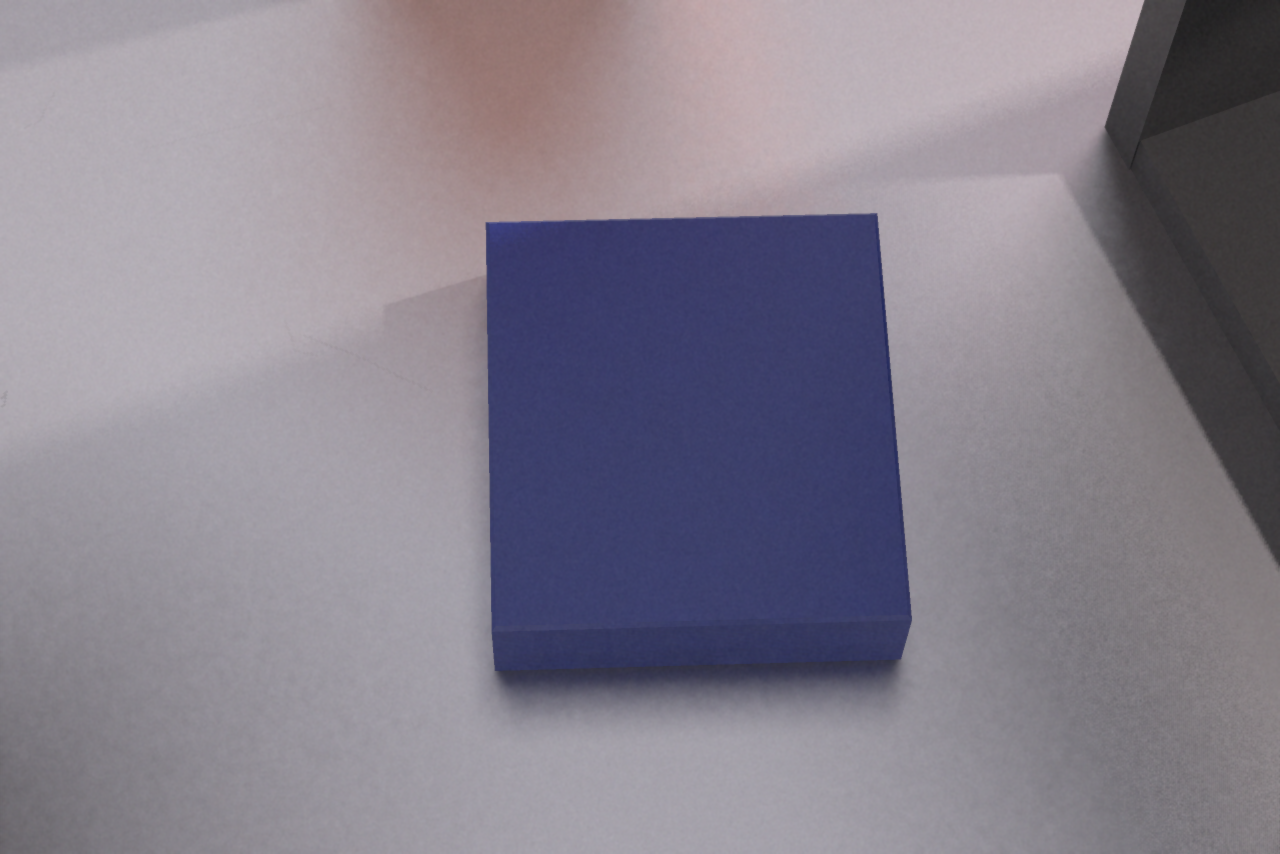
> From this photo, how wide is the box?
78 millimeters
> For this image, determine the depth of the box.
536 millimeters
